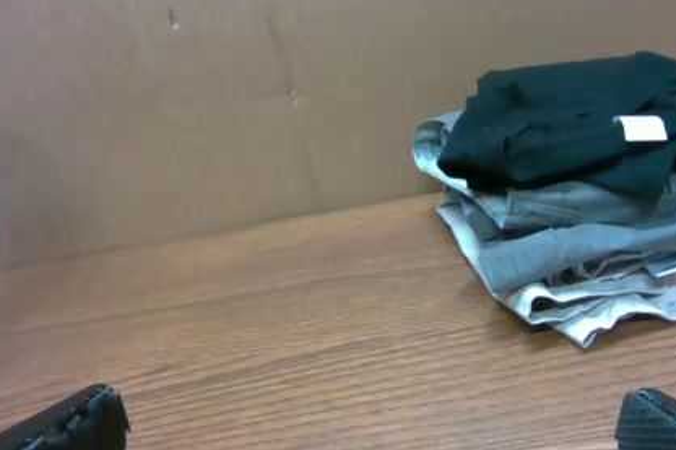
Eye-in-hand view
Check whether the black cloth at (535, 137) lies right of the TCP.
Yes

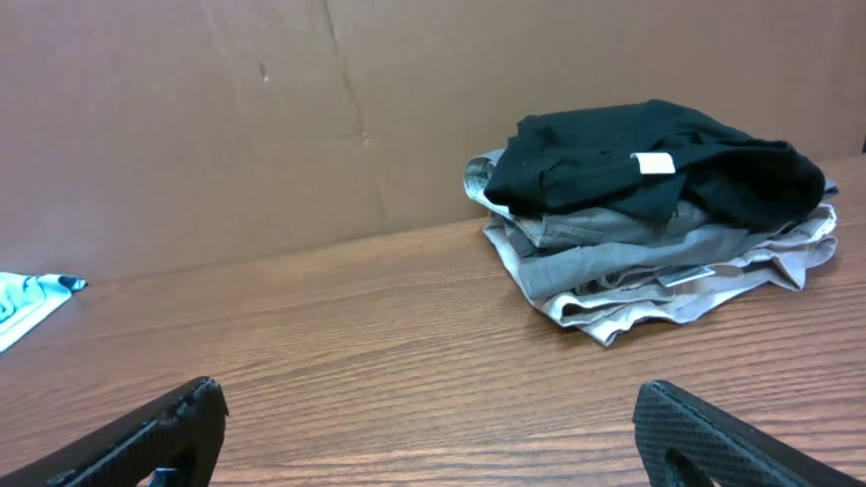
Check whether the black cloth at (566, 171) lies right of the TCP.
Yes

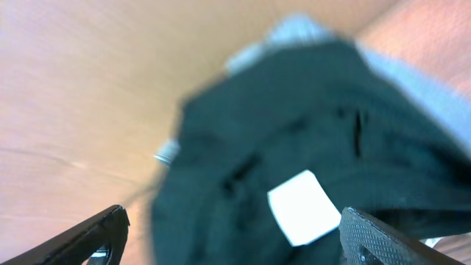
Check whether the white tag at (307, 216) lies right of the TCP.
Yes

